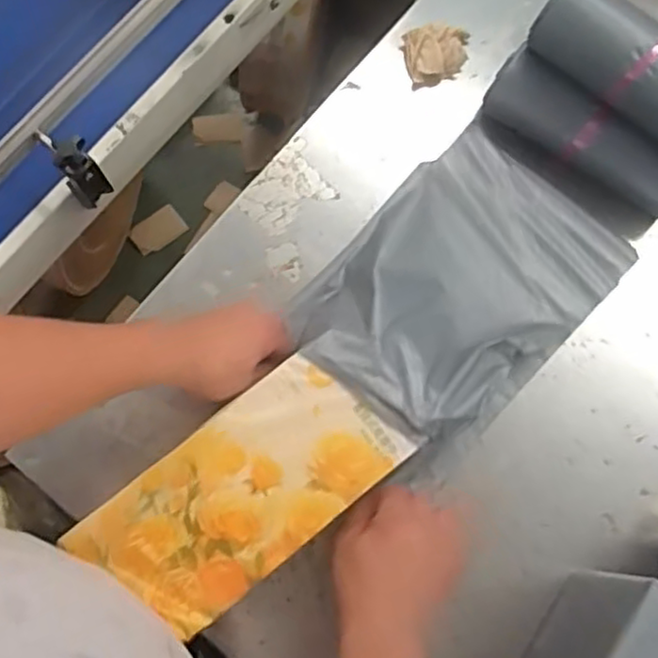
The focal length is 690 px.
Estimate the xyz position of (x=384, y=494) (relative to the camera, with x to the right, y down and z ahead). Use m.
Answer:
(0.046, 0.143, 0.617)

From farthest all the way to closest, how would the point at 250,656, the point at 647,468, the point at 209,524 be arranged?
1. the point at 647,468
2. the point at 250,656
3. the point at 209,524

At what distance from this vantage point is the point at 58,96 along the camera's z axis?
84.1cm

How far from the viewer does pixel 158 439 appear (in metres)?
0.69

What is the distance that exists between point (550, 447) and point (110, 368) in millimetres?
445

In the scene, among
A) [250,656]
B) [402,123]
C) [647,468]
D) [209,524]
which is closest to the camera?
[209,524]

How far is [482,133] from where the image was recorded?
783 millimetres

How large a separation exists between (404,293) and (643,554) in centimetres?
35.4

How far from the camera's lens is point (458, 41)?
827 millimetres

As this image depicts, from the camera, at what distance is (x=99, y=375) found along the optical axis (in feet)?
1.66

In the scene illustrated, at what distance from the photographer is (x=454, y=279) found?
0.71 m

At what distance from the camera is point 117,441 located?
2.246 ft

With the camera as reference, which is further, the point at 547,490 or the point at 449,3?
the point at 449,3

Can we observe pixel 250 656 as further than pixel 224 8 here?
No

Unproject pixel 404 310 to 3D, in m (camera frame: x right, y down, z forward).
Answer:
(0.069, -0.020, 0.660)

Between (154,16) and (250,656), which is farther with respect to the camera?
(154,16)

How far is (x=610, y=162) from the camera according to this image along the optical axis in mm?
753

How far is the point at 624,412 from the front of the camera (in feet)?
2.40

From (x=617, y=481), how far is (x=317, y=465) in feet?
1.04

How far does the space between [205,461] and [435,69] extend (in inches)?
21.03

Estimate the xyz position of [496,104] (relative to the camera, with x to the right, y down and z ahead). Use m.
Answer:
(0.187, -0.255, 0.773)

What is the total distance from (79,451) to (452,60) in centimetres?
61.7

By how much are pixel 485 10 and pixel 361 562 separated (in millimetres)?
681
